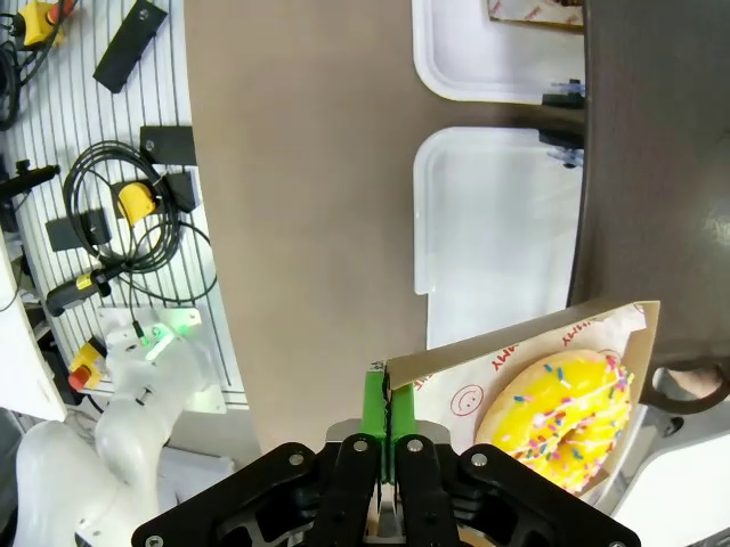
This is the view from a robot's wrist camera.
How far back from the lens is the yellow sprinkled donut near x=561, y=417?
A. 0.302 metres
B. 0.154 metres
B. 0.154 metres
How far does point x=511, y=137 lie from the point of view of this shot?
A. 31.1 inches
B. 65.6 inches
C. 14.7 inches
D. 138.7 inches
C. 14.7 inches
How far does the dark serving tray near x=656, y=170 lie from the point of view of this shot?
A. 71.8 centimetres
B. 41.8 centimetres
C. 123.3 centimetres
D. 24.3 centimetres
D. 24.3 centimetres
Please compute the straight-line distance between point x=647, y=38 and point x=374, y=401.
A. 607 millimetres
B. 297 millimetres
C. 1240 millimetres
B. 297 millimetres
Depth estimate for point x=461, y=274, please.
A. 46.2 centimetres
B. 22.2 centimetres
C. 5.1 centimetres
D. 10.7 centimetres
A. 46.2 centimetres
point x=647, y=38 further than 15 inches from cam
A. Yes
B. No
B. No
